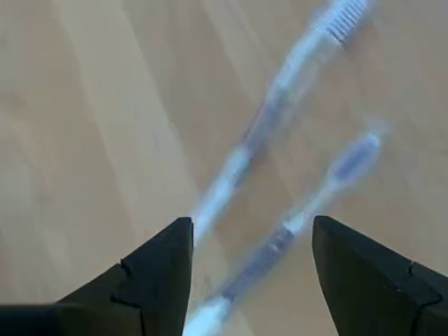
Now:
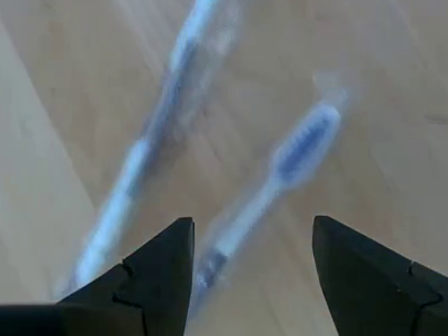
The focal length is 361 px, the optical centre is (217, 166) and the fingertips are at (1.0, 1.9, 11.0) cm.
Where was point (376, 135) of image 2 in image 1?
[405, 158]
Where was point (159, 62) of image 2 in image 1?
[257, 100]
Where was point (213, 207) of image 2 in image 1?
[287, 198]
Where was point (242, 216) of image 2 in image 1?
[307, 205]
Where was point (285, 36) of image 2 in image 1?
[346, 89]
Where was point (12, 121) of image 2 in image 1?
[149, 133]
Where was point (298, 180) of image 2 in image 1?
[349, 184]
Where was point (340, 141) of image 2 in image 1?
[380, 160]
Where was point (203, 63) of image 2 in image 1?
[289, 102]
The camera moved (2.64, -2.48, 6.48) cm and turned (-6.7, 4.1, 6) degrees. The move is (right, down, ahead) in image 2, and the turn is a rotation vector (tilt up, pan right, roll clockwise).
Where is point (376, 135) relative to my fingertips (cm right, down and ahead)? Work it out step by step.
In image 1: (405, 158)
Lens distortion: small
With the camera's turn undone = (405, 158) rotated by (6.7, -4.1, -6) degrees = (371, 99)
Shift in y = 99 − 135 = -36 px
Pixels from centre = 99 − 166 = -67 px
Depth = (focal length × move down − pixels from centre × move ahead) / shift = (361 × (-2.48) − (-67) × 6.48) / (-36) = (-895.28 − (-434.16)) / (-36) = -461.12 / (-36) = 12.8 cm
Right of the camera = (x − centre x) × depth / focal length = (376 − 217) × 12.8 / 361 = 5.6 cm
Down from the camera = (y − centre y) × depth / focal length = (135 − 166) × 12.8 / 361 = -1.1 cm
From the fingertips = (right, down, depth) − fingertips = (5.6, -1.1, 12.8) − (1.0, 1.9, 11.0) = (4.6, -3.0, 1.8) cm
If I closed now, would that point be between the fingertips? no
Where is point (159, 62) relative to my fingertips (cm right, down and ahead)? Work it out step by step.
In image 1: (257, 100)
Lens distortion: small
With the camera's turn undone = (257, 100) rotated by (6.7, -4.1, -6) degrees = (222, 53)
Shift in x = 222 − 159 = 63 px
Pixels from centre = 222 − 217 = 5 px
Depth = (focal length × move right − pixels from centre × move ahead) / shift = (361 × 2.64 − 5 × 6.48) / 63 = (953.04 − 32.4) / 63 = 920.64 / 63 = 14.6 cm
Right of the camera = (x − centre x) × depth / focal length = (159 − 217) × 14.6 / 361 = -2.3 cm
Down from the camera = (y − centre y) × depth / focal length = (62 − 166) × 14.6 / 361 = -4.2 cm
From the fingertips = (right, down, depth) − fingertips = (-2.3, -4.2, 14.6) − (1.0, 1.9, 11.0) = (-3.3, -6.1, 3.6) cm
If I closed now, would that point be between the fingertips? no
